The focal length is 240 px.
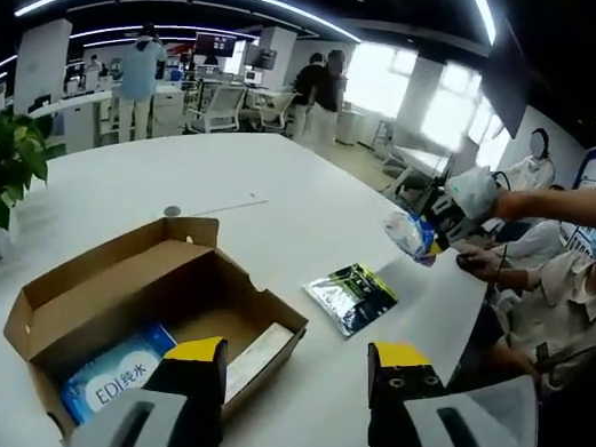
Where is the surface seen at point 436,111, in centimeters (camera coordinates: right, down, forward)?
(246.5, -202.2, 345.8)

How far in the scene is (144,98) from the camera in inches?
72.74

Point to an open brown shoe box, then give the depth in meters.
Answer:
[149, 300], 0.232 meters

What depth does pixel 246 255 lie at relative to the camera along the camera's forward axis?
0.435 m

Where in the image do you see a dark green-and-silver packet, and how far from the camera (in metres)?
(354, 294), 0.408 metres

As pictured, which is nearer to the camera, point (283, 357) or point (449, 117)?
point (283, 357)

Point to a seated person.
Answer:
(562, 288)

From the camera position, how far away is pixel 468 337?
368 mm

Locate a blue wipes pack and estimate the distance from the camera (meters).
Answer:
[116,374], 0.170 meters

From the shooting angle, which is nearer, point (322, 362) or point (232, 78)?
point (322, 362)

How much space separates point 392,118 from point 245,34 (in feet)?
13.717

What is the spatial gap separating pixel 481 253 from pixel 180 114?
3.078 m

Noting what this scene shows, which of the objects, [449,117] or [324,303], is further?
[449,117]

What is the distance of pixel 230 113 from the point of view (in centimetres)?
238.4

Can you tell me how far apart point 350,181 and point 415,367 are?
0.843 meters

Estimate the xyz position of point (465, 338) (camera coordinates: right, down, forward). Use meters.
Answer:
(0.342, 0.233, 0.363)

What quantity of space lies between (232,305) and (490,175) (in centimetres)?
41.8

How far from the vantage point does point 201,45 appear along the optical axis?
7.264 feet

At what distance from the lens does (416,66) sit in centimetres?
339.1

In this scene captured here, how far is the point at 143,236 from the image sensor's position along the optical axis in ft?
1.140

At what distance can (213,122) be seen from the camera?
2.283 meters
